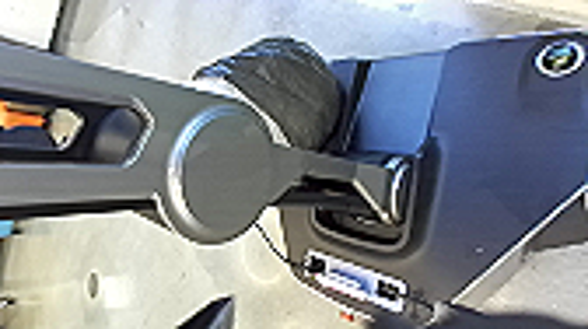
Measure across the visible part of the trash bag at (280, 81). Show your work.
Real span ~ 21.2 cm
Edges: (240, 53), (334, 120)
Span in pixels = sqrt((334 - 240)**2 + (120 - 53)**2) = 115 px
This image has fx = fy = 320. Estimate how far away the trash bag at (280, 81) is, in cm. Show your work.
Distance from the camera = focal length * real span / span in pixels = 320 * 21.2 / 115 = 59.0 cm
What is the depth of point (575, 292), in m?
0.611
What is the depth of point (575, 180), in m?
0.422
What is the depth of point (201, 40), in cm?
157.4
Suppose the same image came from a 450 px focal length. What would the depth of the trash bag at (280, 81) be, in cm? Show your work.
Distance from the camera = focal length * real span / span in pixels = 450 * 21.2 / 115 = 83.0 cm
